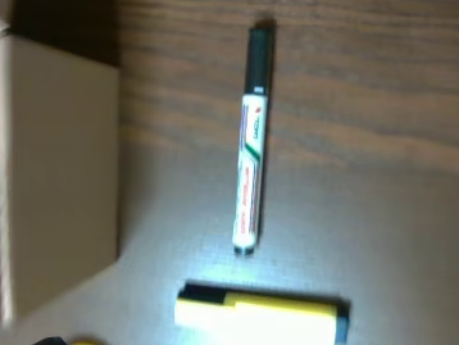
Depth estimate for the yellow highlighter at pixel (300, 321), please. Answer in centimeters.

roughly 27.1 centimeters

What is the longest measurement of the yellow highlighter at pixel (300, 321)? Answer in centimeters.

roughly 11.6 centimeters

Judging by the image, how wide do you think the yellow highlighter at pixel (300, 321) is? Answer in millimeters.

roughly 32 millimeters

